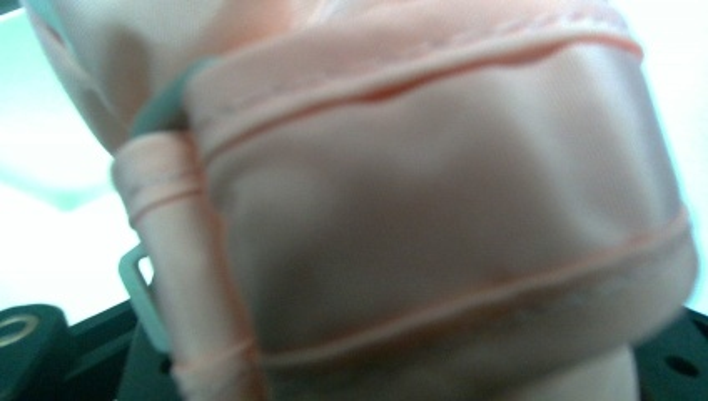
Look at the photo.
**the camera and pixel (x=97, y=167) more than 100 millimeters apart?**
Yes

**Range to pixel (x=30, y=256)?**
About 274 millimeters

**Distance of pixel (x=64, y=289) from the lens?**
About 265 millimeters

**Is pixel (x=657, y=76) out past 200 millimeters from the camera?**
Yes

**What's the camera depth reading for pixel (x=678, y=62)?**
About 336 millimeters

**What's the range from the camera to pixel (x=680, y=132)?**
About 310 millimeters

